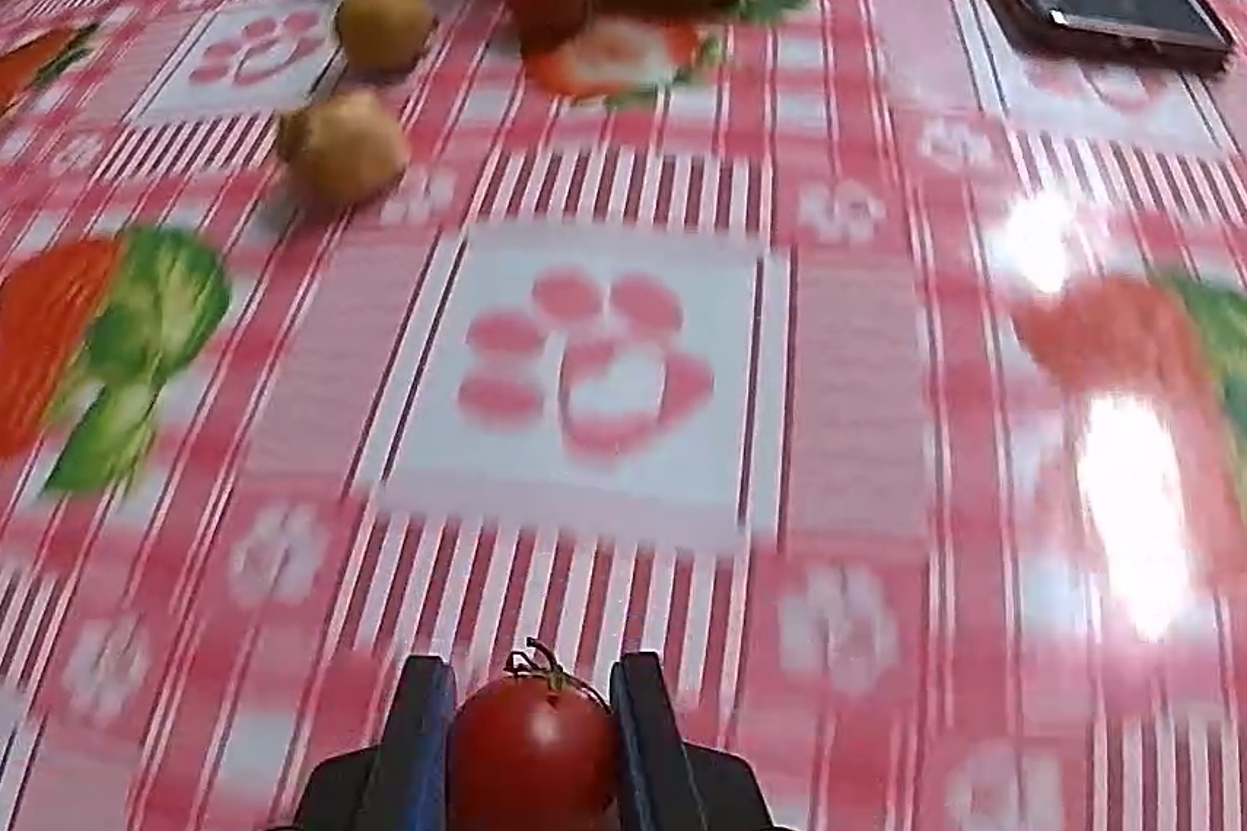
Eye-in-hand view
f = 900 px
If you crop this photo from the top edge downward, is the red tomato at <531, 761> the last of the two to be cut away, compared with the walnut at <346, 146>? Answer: Yes.
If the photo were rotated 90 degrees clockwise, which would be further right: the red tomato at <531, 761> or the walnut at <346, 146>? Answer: The walnut.
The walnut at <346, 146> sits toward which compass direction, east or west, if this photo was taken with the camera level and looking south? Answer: East.
